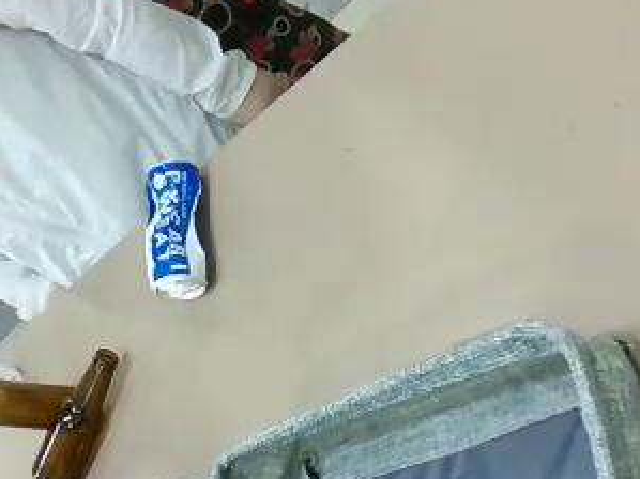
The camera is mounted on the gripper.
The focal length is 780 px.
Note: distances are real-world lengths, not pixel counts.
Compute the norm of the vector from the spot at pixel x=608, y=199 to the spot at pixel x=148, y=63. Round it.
About 58 cm, straight-line.

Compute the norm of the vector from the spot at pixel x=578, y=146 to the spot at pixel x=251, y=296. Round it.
About 32 cm, straight-line.

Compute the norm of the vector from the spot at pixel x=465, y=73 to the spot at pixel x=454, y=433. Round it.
About 24 cm, straight-line.

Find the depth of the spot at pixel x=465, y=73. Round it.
Roughly 52 cm.

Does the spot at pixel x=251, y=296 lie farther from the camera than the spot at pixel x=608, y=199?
Yes

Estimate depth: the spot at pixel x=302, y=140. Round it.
It's about 64 cm away.

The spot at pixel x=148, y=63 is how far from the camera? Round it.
The spot at pixel x=148, y=63 sits about 85 cm away.

